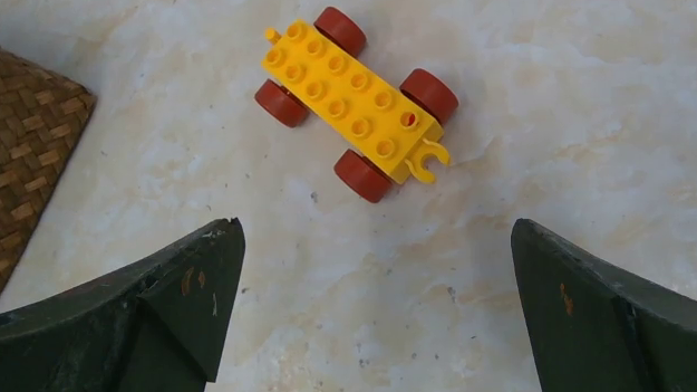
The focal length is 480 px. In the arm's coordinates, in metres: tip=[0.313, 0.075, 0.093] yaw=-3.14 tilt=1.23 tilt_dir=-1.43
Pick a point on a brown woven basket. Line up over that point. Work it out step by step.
Brown woven basket: at (0, 112)
Going straight down, the gripper lands at: (438, 262)
Offset right in the picture ≈ -0.236 m
Offset up in the picture ≈ 0.086 m
Picture right, in the arm's axes = (cos(yaw), sin(yaw)) = (cos(-3.14), sin(-3.14)) = (-1.000, -0.002)
Picture up, in the arm's axes = (-sin(yaw), cos(yaw)) = (0.002, -1.000)
Move = offset right × picture right + offset up × picture up = -0.236 × (-1.000, -0.002) + 0.086 × (0.002, -1.000) = (0.236, -0.086) m
Target = tip + move = (0.313, 0.075) + (0.236, -0.086) = (0.549, -0.011) m
Distance to move = √(0.236² + (-0.086)²) = 0.251 m
Lined up to begin with (within 0.02 m)? 0.251 ≥ 0.02, so no
